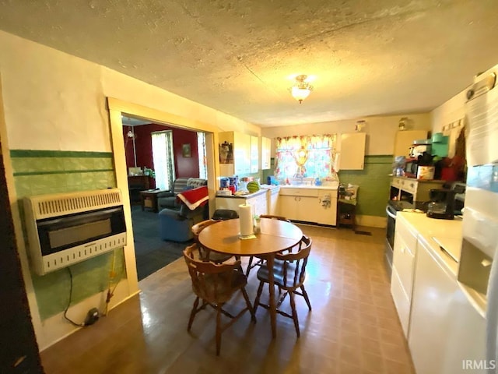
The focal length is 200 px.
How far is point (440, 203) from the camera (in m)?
1.842
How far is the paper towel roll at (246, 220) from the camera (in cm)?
184.6
